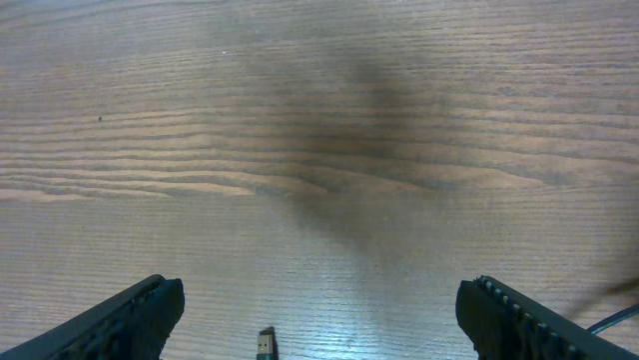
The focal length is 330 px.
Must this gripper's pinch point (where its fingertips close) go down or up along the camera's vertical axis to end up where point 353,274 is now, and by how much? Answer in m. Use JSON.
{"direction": "down", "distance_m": 0.036}

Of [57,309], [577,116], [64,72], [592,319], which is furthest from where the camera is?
[64,72]

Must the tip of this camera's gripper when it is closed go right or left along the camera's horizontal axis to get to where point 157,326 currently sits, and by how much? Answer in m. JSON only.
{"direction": "left", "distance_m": 0.047}

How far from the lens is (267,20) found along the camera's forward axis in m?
0.302

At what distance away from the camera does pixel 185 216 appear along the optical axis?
0.885 feet

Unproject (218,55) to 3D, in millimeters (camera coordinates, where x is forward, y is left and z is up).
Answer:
(301, 97, 117)

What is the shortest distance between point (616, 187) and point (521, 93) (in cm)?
9.4

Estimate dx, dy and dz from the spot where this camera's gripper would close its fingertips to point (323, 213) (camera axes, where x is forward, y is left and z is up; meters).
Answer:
(0.159, -0.003, 0.008)

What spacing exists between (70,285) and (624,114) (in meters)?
0.459

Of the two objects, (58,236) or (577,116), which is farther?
(58,236)

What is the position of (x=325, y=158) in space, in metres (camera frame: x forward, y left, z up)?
(0.264, -0.003, 0.018)

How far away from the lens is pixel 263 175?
268 millimetres

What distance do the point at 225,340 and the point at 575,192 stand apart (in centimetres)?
28.0

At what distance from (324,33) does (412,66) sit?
0.084 m

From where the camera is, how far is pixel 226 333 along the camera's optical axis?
24.4 centimetres

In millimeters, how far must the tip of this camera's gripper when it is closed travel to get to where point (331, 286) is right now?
153

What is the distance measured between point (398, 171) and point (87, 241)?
0.271 m

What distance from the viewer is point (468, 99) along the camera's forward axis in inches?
10.15

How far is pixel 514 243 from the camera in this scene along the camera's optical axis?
23.0 centimetres

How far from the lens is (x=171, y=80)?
11.90 inches

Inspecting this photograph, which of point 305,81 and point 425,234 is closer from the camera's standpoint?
point 425,234

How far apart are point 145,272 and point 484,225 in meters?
0.268

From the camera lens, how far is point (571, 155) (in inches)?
9.35

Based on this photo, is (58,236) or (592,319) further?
(58,236)

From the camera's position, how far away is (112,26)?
12.89 inches

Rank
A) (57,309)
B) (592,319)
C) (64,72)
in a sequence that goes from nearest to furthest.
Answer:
(592,319)
(57,309)
(64,72)

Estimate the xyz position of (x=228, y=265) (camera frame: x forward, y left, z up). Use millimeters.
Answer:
(256, 74, -67)
